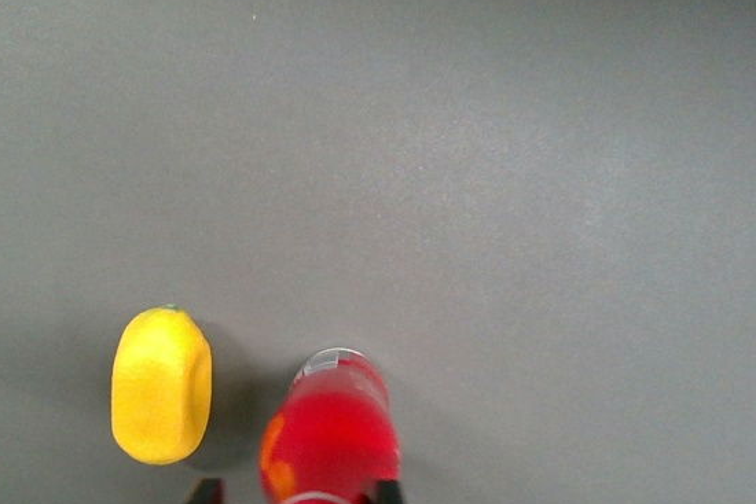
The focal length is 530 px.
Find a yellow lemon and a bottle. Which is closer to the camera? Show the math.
Yellow lemon: pixel (161, 375), depth ≈ 24.2 cm
Bottle: pixel (330, 444), depth ≈ 15.9 cm
Comparison: 15.9 < 24.2
Closer to the camera: bottle
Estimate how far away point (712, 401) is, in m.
0.29
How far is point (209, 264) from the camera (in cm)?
28.5
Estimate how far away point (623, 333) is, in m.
0.29
